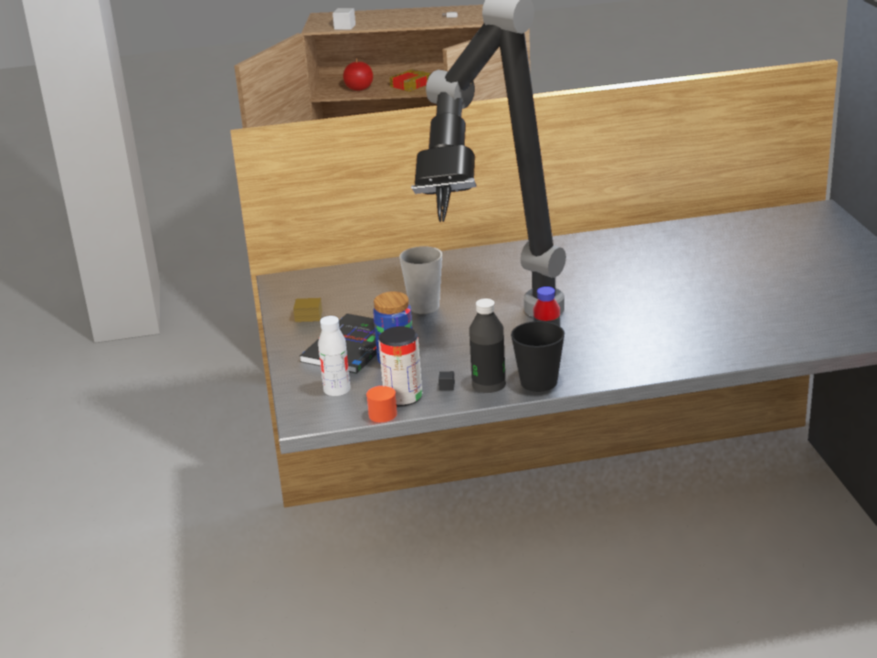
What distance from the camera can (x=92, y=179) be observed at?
360.5 centimetres

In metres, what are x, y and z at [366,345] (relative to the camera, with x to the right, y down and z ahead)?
(-0.131, 0.031, 2.384)

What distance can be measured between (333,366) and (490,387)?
0.884 ft

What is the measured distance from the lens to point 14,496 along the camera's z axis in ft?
10.399

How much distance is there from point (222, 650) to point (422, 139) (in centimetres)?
112.0

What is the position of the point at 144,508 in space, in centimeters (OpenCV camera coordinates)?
(-69.6, 42.5, 309.5)

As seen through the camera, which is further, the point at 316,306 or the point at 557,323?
the point at 316,306

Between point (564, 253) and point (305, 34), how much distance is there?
1245 mm

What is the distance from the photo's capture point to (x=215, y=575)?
9.384ft

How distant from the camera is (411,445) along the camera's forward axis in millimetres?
3049

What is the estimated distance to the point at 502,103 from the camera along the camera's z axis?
2699 millimetres

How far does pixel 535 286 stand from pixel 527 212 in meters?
0.159

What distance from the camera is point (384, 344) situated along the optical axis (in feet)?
7.118

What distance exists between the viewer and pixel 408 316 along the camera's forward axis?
2.295 m

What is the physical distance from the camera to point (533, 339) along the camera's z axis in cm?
226.3

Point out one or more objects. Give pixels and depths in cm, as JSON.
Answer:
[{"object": "block", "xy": [308, 310], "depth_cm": 249.6}, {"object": "can", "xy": [401, 364], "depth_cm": 217.7}]

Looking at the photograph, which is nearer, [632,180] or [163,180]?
[632,180]
